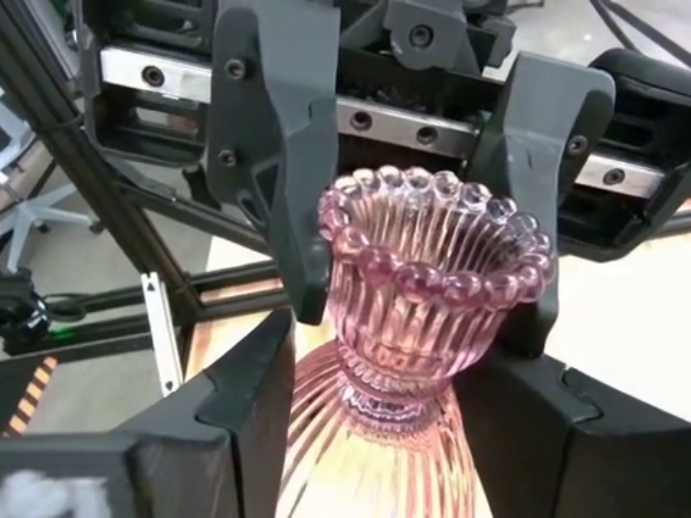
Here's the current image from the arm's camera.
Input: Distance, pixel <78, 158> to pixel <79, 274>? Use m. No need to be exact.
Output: 1.87 meters
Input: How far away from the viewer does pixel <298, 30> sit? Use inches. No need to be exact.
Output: 4 inches
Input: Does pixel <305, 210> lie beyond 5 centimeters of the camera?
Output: yep
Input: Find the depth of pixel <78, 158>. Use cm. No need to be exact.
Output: 43 centimeters
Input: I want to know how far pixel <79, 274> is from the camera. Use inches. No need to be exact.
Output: 80 inches
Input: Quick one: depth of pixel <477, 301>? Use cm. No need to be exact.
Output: 8 centimeters
